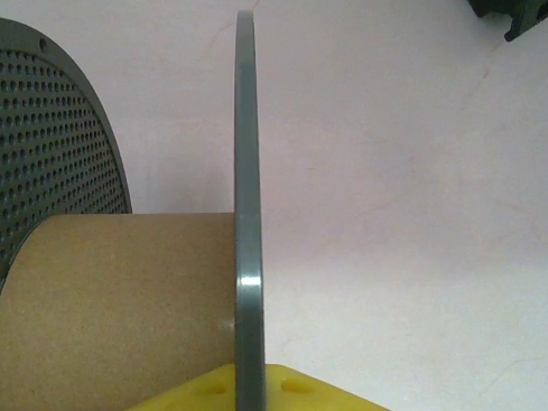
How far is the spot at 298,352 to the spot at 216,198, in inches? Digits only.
4.5
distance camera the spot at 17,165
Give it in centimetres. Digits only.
12.0
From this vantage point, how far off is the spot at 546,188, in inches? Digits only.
12.8
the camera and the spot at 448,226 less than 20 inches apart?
yes
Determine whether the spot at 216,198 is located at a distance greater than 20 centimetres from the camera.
yes
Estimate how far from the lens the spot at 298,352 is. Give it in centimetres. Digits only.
28.9
